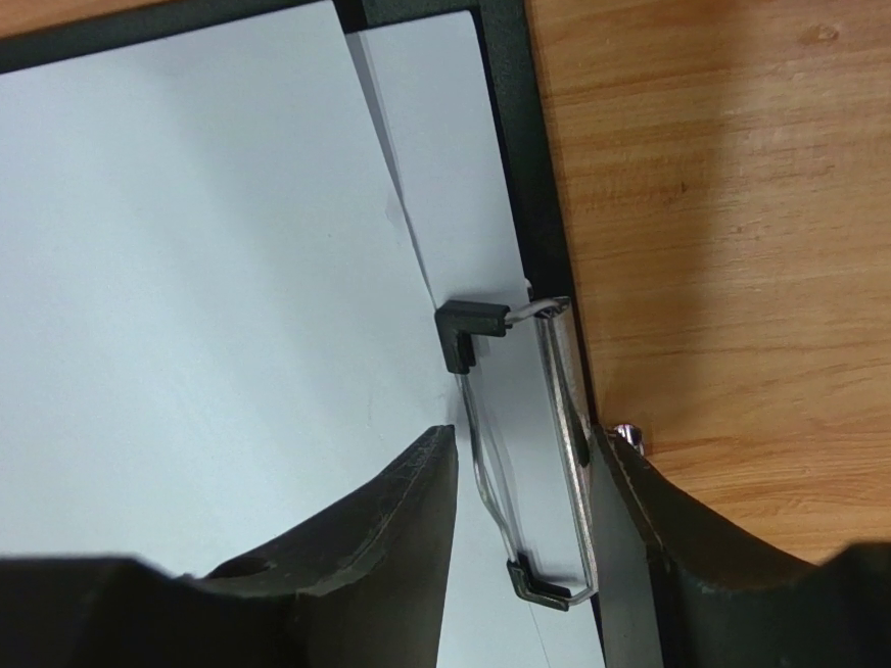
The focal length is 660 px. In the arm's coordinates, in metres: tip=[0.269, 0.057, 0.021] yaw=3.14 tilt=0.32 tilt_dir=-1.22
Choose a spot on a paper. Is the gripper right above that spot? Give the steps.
Paper: pixel (518, 649)
Going straight down, the gripper lands at: (523, 416)
Gap right in the picture ≈ -0.004 m
Gap up in the picture ≈ -0.099 m
Picture right, in the arm's axes = (cos(yaw), sin(yaw)) = (cos(3.14), sin(3.14)) = (-1.000, 0.002)
Picture up, in the arm's axes = (-sin(yaw), cos(yaw)) = (-0.002, -1.000)
Move = gap right · picture right + gap up · picture up = -0.004 · (-1.000, 0.002) + (-0.099) · (-0.002, -1.000) = (0.004, 0.099) m
Goal = tip + move = (0.269, 0.057) + (0.004, 0.099) = (0.273, 0.156) m
Distance to move = √(0.004² + 0.099²) = 0.099 m
Lined up (within 0.02 m)? 0.099 ≥ 0.02, so no
